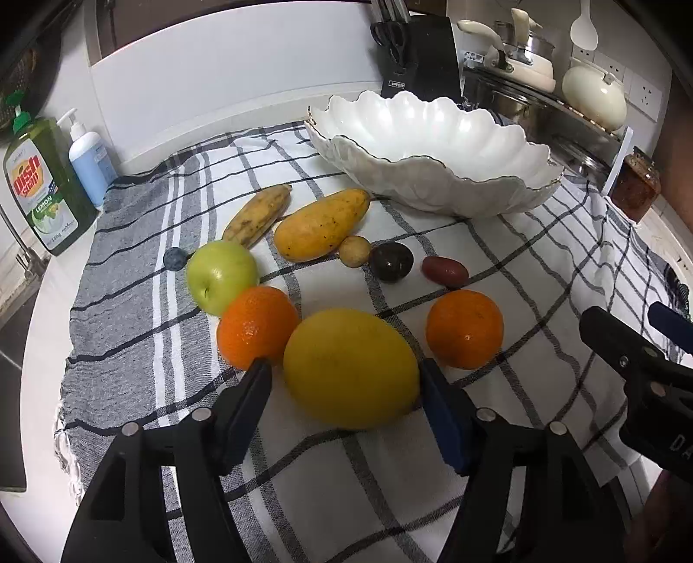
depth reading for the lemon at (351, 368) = 0.093 m
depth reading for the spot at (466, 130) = 0.307 m
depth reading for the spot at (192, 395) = 0.136 m
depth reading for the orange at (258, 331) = 0.120 m
